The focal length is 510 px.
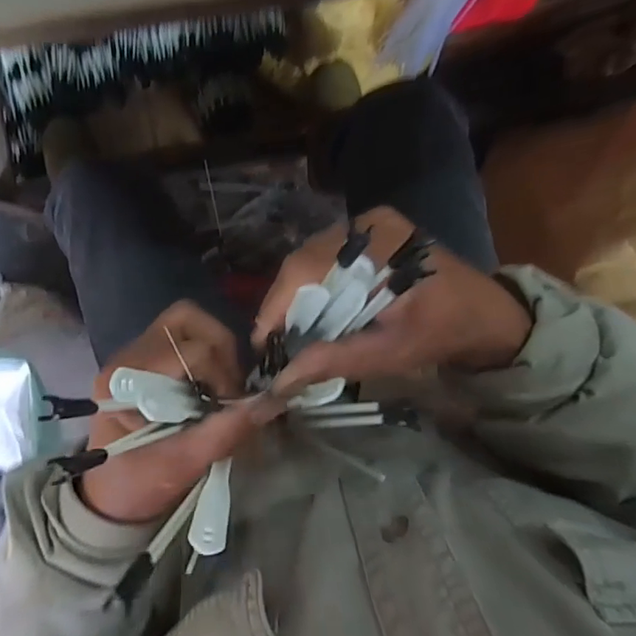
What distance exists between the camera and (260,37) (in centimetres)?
73.4

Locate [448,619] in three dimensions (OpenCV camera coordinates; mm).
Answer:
(38, 92, 185)

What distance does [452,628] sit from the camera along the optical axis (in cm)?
18.3

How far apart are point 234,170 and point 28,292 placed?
0.47m

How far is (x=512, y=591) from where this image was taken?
20.5cm

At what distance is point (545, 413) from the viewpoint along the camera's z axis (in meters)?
0.28

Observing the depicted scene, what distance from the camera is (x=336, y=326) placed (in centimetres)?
21.7

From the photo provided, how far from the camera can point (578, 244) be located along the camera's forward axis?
0.81 meters

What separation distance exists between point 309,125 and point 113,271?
1.912ft

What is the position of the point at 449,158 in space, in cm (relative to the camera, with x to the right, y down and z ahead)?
(12.0, -15.7, 49.4)

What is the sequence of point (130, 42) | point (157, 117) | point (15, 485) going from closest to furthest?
point (15, 485) < point (130, 42) < point (157, 117)

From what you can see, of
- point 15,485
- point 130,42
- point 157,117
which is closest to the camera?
point 15,485

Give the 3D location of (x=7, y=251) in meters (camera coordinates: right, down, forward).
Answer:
(-0.627, -0.137, 0.935)

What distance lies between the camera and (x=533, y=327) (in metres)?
0.27

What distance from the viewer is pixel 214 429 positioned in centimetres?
22.3

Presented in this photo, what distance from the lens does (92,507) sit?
0.24 m

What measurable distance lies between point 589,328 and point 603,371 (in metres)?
0.02

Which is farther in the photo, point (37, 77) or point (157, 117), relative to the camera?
point (157, 117)

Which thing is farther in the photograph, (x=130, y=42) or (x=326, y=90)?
(x=326, y=90)

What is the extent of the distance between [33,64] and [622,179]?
90.0 centimetres

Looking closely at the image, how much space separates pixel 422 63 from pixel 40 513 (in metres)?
0.75
